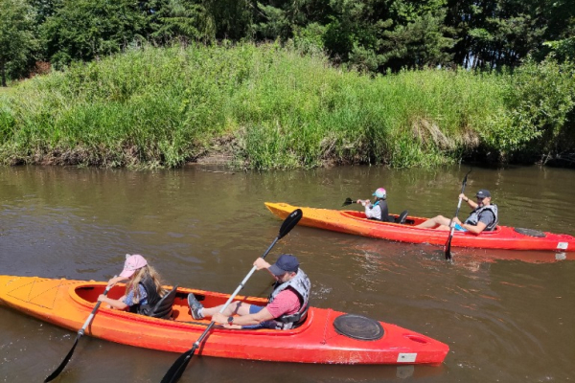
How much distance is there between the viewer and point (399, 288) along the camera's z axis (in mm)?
5863

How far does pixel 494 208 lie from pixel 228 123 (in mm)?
8826

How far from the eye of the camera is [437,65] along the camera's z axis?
2336 centimetres

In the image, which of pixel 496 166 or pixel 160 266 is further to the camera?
pixel 496 166

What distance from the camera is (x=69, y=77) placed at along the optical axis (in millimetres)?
14773

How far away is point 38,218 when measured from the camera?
27.2 ft

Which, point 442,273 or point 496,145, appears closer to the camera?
point 442,273

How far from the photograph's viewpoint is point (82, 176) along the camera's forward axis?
11867mm

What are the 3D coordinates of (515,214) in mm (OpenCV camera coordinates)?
(4872, 482, 9289)

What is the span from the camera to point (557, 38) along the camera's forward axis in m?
22.8

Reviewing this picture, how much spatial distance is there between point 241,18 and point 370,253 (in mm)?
20896

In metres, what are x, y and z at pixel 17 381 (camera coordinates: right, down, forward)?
(-2.47, 1.74, 3.97)

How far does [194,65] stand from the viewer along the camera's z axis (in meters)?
16.7

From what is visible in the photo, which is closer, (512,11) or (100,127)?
(100,127)

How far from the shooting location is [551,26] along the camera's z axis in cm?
2323

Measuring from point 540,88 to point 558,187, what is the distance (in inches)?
133

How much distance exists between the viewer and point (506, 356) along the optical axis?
4434mm

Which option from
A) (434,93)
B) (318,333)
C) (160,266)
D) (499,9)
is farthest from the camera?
(499,9)

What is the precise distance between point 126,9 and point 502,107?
2438 centimetres

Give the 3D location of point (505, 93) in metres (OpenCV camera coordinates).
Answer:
(7.16, -3.23, 14.25)

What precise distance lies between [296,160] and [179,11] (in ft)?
56.9

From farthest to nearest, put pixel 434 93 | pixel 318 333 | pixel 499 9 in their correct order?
pixel 499 9, pixel 434 93, pixel 318 333

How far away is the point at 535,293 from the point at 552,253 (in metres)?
1.87
